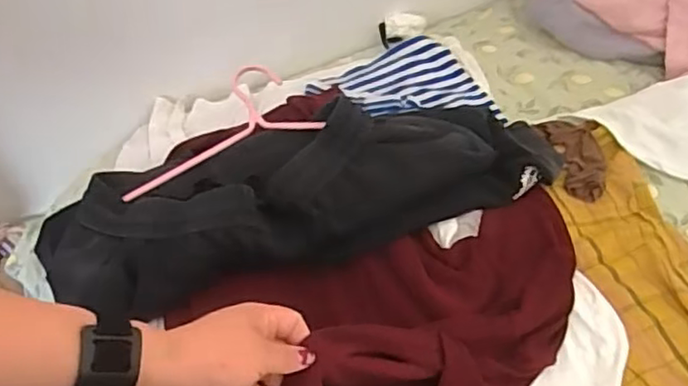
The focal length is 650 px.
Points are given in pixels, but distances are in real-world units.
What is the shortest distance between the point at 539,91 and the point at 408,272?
1.117 ft

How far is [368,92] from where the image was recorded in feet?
2.87

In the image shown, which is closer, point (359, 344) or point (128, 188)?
point (359, 344)

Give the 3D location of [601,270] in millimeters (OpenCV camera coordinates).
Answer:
(269, 81, 684)

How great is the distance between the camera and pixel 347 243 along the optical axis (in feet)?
2.30

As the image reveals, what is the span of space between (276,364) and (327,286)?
0.753 feet

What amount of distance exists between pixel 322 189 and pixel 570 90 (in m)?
0.38

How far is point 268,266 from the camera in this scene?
676mm

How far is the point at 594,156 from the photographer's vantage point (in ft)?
2.48

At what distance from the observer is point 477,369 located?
0.60m

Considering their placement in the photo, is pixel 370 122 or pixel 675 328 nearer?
pixel 675 328

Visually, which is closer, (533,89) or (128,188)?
(128,188)

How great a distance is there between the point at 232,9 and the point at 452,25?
0.33m

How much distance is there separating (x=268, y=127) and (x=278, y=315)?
350mm

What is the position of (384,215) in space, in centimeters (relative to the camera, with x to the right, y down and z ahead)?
(4.3, 2.5, 70.4)

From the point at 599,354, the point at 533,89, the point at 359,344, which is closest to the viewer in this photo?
the point at 359,344

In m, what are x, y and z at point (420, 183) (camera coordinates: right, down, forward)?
(0.084, -0.010, 0.715)

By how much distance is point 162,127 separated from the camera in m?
0.86

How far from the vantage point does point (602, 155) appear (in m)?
0.76

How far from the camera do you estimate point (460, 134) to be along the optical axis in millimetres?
755

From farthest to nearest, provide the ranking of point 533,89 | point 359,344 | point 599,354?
1. point 533,89
2. point 599,354
3. point 359,344

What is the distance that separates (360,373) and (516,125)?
0.40 metres

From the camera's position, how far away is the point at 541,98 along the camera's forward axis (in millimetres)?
859
